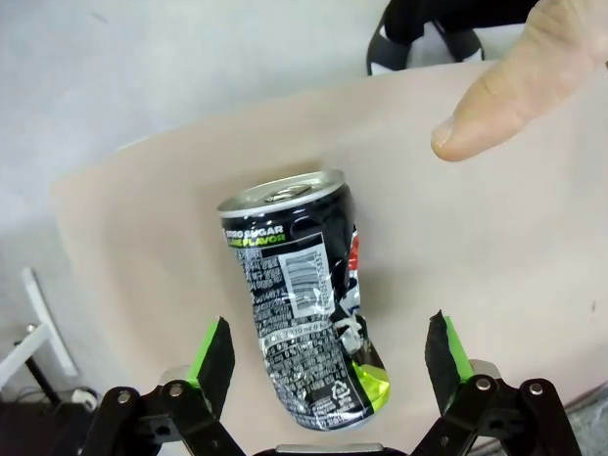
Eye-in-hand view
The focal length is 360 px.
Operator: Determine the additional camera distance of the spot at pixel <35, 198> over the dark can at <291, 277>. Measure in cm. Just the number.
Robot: 88.9
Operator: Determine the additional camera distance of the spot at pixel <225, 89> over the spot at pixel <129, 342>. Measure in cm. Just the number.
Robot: 76.9
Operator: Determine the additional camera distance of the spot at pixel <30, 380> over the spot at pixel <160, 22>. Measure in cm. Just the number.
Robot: 25.3
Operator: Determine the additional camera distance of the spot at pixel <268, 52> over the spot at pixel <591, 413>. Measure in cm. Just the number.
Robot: 72.8
